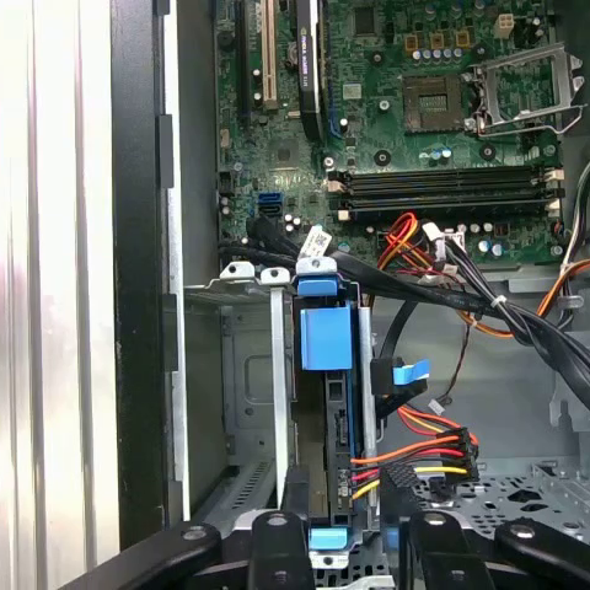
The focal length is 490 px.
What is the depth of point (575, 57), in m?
0.32
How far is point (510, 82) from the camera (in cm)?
34.8
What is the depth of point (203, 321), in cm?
31.6
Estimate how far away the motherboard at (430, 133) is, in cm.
35.1
